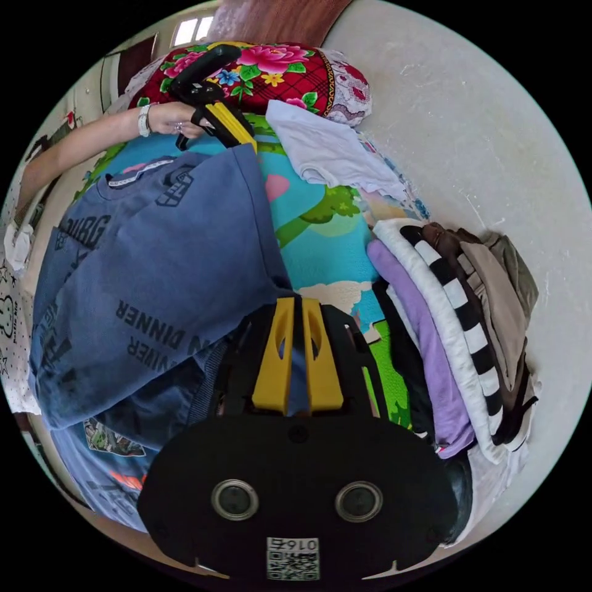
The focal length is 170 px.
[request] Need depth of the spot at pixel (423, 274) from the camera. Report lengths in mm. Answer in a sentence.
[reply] The distance from the camera to the spot at pixel (423, 274) is 174 mm.
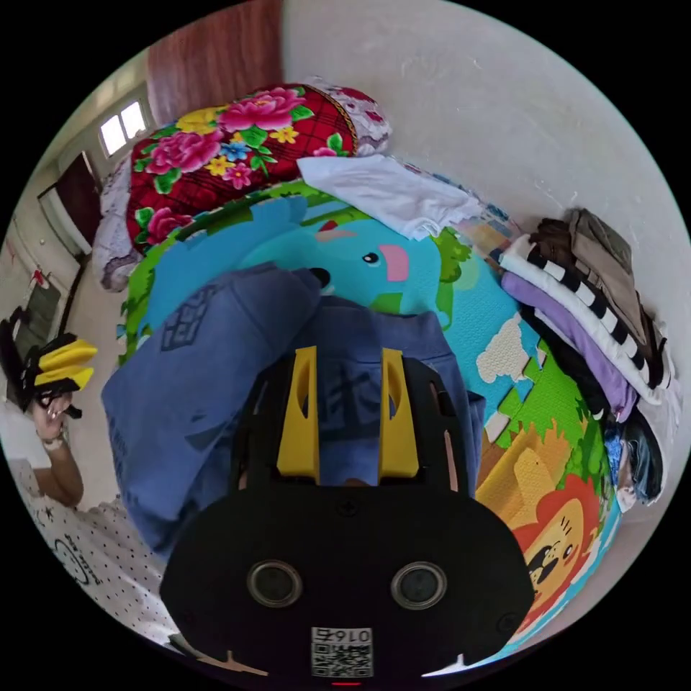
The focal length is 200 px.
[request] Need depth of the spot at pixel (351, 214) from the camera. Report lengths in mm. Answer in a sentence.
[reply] The distance from the camera to the spot at pixel (351, 214) is 322 mm.
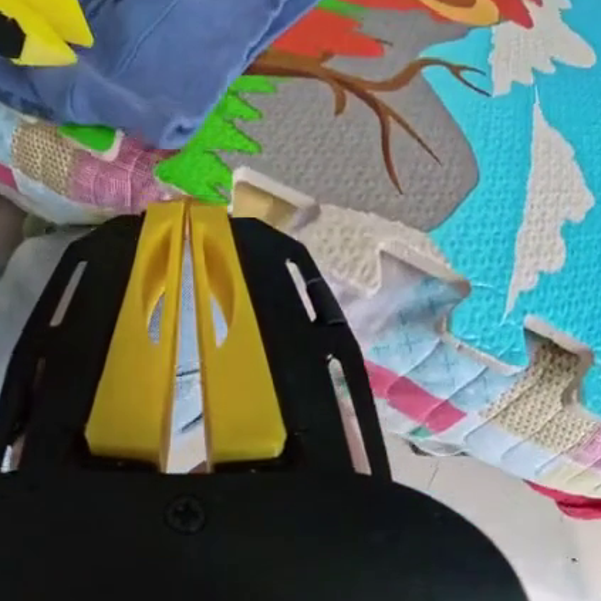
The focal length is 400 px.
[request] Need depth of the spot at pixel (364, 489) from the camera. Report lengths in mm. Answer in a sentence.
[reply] The distance from the camera to the spot at pixel (364, 489) is 59 mm.
